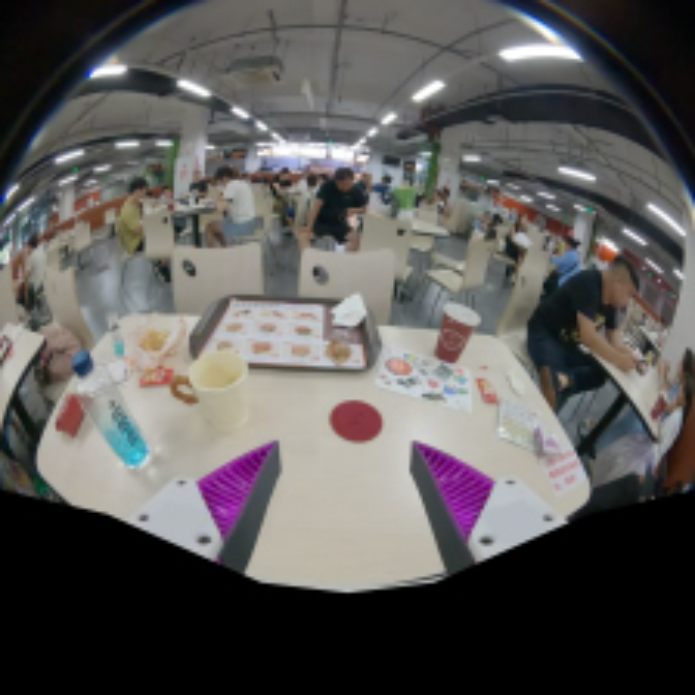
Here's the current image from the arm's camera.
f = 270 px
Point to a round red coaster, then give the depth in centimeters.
(358, 420), 45.5 centimeters
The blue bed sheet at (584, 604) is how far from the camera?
No blue bed sheet in this image
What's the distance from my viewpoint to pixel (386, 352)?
62.5 centimeters
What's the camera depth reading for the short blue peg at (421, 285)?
No short blue peg visible
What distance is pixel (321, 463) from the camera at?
37.8 centimeters
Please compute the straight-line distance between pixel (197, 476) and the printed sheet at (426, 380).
47.6 centimeters
